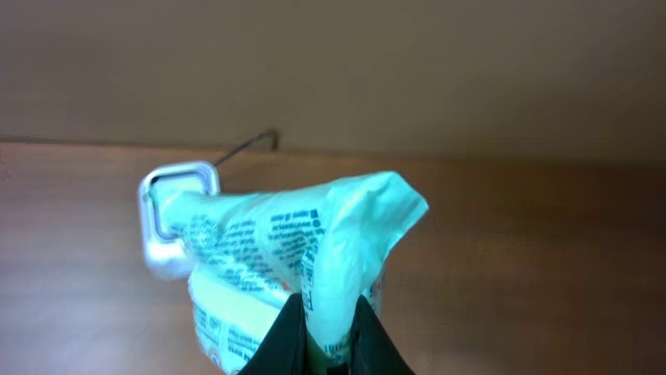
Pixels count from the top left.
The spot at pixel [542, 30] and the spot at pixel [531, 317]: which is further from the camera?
Farther: the spot at pixel [531, 317]
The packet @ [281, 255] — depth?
I'd say 9.9 cm.
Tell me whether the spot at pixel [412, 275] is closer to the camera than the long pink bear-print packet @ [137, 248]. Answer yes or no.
I don't see any long pink bear-print packet in this image.
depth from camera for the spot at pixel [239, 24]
Close to 34.3 cm.
